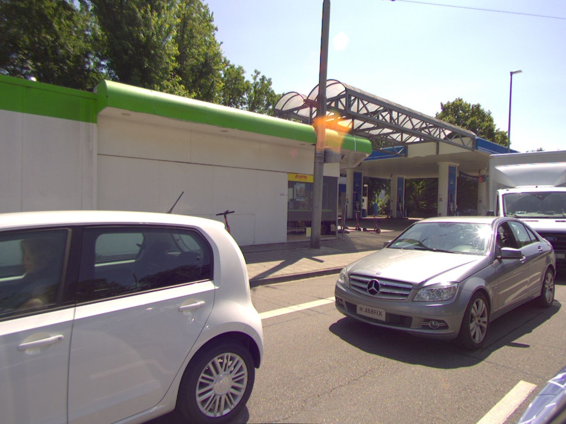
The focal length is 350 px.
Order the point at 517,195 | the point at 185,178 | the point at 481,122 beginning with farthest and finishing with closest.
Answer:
the point at 481,122
the point at 517,195
the point at 185,178

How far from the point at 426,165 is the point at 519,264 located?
27083 millimetres

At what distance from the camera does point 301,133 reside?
36.2ft

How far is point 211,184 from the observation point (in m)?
10.4

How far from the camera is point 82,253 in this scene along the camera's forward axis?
8.58 ft

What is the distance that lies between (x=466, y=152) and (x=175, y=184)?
1951cm

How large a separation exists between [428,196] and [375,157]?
85.2 feet

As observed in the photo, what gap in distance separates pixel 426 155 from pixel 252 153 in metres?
16.6

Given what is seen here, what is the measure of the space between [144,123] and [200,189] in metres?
2.27

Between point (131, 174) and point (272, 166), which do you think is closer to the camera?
point (131, 174)

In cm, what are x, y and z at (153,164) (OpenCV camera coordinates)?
(-343, -120, 923)

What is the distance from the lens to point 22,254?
2090 mm

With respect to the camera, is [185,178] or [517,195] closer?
[185,178]

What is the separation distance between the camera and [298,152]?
1251cm

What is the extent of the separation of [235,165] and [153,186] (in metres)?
2.65

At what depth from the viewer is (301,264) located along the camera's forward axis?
9.01 meters

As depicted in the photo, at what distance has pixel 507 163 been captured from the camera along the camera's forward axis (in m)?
11.1

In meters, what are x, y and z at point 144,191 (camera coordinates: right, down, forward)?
(-3.62, -0.51, 9.09)

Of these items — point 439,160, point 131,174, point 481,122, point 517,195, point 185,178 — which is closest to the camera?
point 131,174

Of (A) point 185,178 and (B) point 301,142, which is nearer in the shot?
(A) point 185,178

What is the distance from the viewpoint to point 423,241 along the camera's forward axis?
6167mm

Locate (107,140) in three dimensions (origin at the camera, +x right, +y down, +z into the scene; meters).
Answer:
(-4.28, -1.67, 8.46)

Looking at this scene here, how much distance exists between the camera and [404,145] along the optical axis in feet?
80.4
